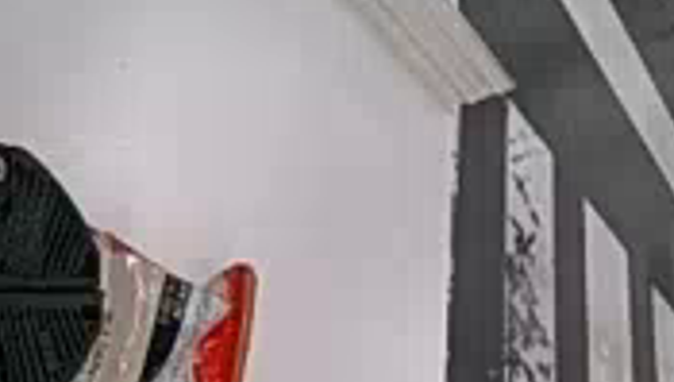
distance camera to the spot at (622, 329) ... 342.9 centimetres
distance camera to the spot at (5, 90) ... 27.7 centimetres
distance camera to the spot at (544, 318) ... 271.7 centimetres
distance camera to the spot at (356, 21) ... 48.2 centimetres
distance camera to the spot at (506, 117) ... 278.6 centimetres
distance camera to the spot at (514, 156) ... 276.0 centimetres
